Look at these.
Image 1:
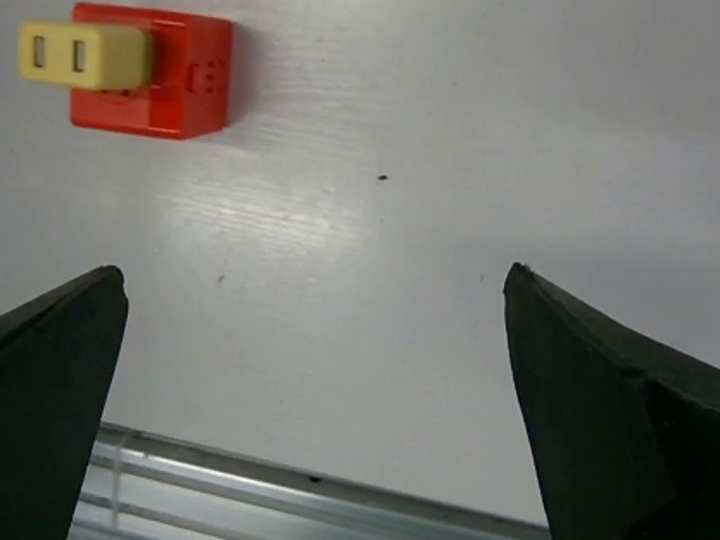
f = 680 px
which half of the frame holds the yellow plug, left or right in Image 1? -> Left.
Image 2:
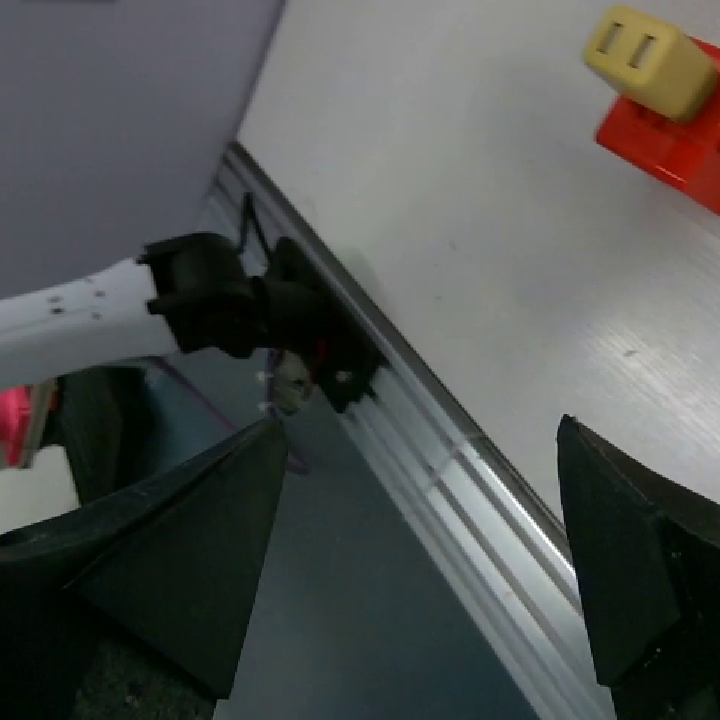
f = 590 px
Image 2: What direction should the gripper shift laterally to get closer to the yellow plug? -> Right.
